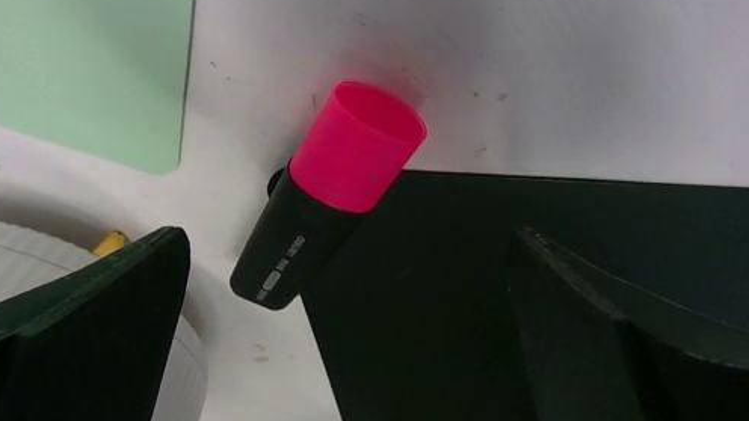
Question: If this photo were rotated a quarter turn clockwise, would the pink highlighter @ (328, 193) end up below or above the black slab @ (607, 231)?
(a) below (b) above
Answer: b

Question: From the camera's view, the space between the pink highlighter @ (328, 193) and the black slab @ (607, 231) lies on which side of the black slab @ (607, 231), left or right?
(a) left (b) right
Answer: a

